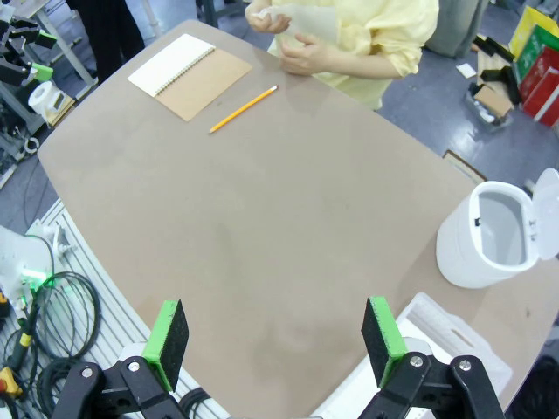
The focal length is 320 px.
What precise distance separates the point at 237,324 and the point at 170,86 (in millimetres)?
561

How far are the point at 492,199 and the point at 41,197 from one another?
2333 mm

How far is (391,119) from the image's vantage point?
1.648 meters

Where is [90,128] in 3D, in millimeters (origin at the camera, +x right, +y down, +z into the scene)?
(-473, -223, 674)

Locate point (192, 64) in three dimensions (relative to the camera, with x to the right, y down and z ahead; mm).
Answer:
(-217, -383, 708)

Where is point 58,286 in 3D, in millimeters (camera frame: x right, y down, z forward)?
(-577, 181, 676)

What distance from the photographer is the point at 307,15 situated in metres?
0.593

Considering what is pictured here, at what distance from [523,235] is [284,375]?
0.431m

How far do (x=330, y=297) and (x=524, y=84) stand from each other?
2.187 metres

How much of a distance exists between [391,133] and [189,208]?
41.5 centimetres

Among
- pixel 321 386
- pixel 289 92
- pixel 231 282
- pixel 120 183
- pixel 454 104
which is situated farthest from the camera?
pixel 454 104

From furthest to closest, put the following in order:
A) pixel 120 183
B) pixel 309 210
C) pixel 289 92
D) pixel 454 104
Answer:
pixel 454 104 → pixel 289 92 → pixel 120 183 → pixel 309 210

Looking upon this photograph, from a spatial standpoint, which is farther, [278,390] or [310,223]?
[310,223]

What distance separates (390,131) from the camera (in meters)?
0.590

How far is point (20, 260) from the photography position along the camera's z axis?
1.951 feet

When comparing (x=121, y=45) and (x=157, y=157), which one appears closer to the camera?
(x=157, y=157)

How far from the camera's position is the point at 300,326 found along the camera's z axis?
47.5cm

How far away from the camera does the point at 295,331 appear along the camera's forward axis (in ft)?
1.554

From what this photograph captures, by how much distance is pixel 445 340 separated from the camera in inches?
17.04

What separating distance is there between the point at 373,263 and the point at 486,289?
21.6 centimetres

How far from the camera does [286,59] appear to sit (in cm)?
61.1

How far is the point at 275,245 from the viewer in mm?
527

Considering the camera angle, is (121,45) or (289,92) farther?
(121,45)
